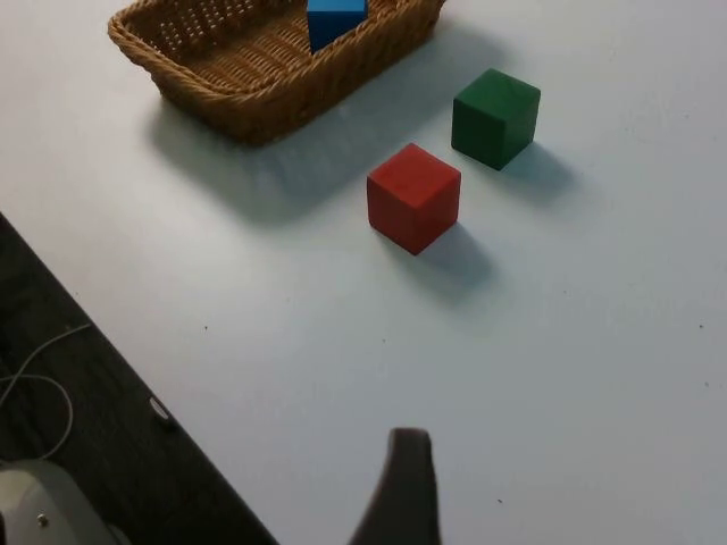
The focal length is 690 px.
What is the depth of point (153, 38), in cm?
63.6
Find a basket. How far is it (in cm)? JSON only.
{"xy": [261, 90], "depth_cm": 53.0}
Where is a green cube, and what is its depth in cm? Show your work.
Location: (495, 117)
Opposite edges: (475, 159), (512, 77)
Size in pixels = √((512 - 475)² + (159 - 77)²) = 90 px
Actual size ≈ 6.9 cm
Depth = focal length · actual size / size in pixels = 690 · 6.9 / 90 = 52.9 cm
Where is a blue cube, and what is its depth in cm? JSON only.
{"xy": [334, 21], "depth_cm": 61.1}
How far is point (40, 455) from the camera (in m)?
1.287
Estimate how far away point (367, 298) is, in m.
0.491
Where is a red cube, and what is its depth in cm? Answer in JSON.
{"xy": [414, 196], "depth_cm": 48.1}
